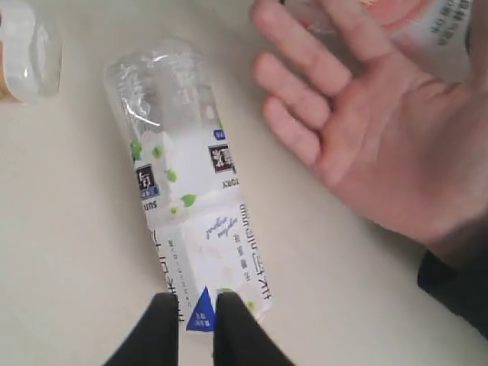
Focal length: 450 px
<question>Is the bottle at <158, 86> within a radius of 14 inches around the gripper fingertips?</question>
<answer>Yes.</answer>
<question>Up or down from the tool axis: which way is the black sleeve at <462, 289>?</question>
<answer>Down.</answer>
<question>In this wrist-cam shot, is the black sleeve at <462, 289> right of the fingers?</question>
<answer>Yes.</answer>
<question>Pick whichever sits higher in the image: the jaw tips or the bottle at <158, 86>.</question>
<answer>The bottle at <158, 86>.</answer>
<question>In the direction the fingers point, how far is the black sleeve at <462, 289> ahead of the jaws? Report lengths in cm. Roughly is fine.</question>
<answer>9 centimeters.</answer>
